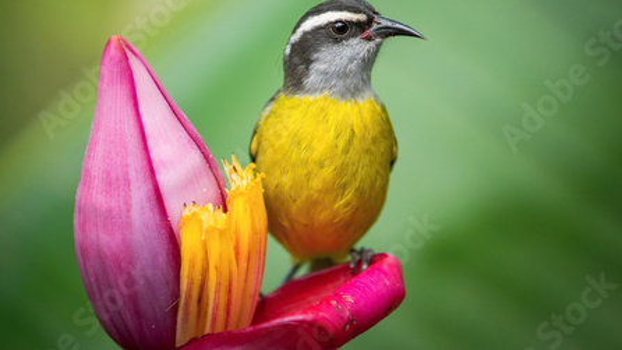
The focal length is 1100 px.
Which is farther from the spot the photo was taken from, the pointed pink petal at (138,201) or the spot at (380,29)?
spot at (380,29)

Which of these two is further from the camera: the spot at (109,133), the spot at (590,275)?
spot at (590,275)

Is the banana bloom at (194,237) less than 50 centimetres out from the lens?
yes

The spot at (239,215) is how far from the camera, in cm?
27

